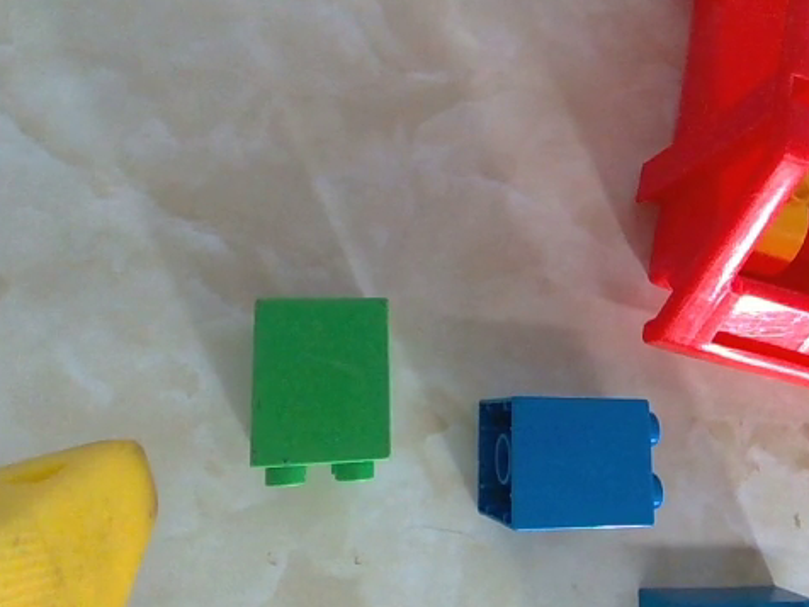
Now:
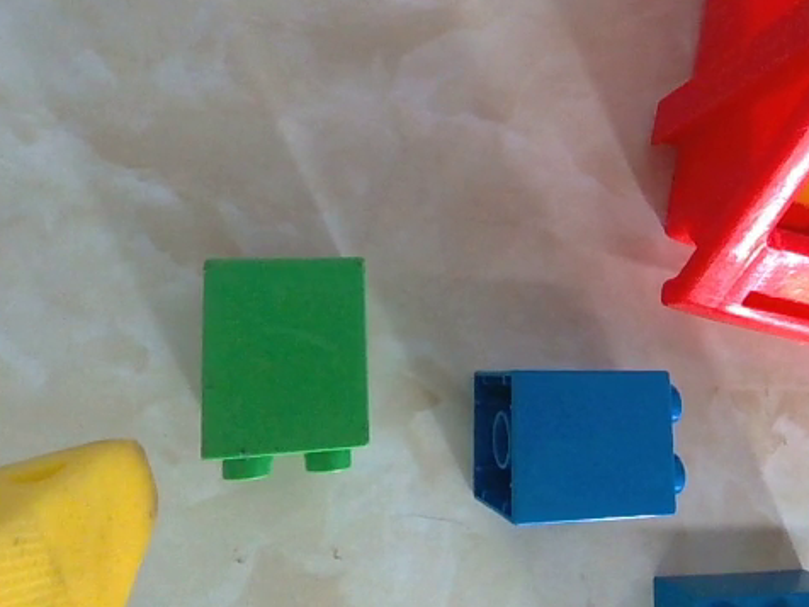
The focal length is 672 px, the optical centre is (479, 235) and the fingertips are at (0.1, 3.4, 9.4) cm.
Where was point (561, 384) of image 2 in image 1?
[555, 409]
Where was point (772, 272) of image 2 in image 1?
[738, 315]
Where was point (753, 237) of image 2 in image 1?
[719, 283]
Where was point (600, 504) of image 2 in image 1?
[589, 513]
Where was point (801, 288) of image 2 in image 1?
[763, 328]
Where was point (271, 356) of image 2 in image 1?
[309, 380]
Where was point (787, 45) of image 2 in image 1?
[744, 123]
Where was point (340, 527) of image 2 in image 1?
[361, 536]
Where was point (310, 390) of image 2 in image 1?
[341, 410]
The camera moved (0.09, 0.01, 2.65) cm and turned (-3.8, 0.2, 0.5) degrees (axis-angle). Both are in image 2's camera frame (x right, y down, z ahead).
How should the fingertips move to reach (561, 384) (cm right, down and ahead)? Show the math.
In image 1: (555, 409)
Lens distortion: small
Without the rotation = (555, 409) rotated by (3.8, -0.2, -0.5) degrees = (553, 361)
Parallax in y = 361 - 384 = -23 px
Pixels from centre = 361 - 235 = 126 px
Depth = (focal length × move down - pixels from centre × move ahead) / parallax = (672 × 0.01 - 126 × 2.65) / (-23) = (6.72 - 333.9) / (-23) = -327.18 / (-23) = 14.2 cm
Right of the camera = (x - centre x) × depth / focal length = (561 - 479) × 14.2 / 672 = 1.7 cm
Down from the camera = (y - centre y) × depth / focal length = (384 - 235) × 14.2 / 672 = 3.1 cm
Offset = (right, down, depth) - fingertips = (1.7, 3.1, 14.2) - (0.1, 3.4, 9.4) = (1.6, -0.3, 4.8) cm
Would closing now pinch that exact spot? no
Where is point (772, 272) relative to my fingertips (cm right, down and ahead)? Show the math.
In image 1: (738, 315)
Lens distortion: small
Without the rotation = (738, 315) rotated by (3.8, -0.2, -0.5) degrees = (734, 268)
Parallax in x = 734 - 772 = -38 px
Pixels from centre = 734 - 479 = 255 px
Depth = (focal length × move right - pixels from centre × move ahead) / parallax = (672 × 0.09 - 255 × 2.65) / (-38) = (60.48 - 675.75) / (-38) = -615.27 / (-38) = 16.2 cm
Right of the camera = (x - centre x) × depth / focal length = (772 - 479) × 16.2 / 672 = 7.1 cm
Down from the camera = (y - centre y) × depth / focal length = (272 - 235) × 16.2 / 672 = 0.9 cm
Offset = (right, down, depth) - fingertips = (7.1, 0.9, 16.2) - (0.1, 3.4, 9.4) = (7.0, -2.5, 6.8) cm
Would closing now pinch that exact spot? no
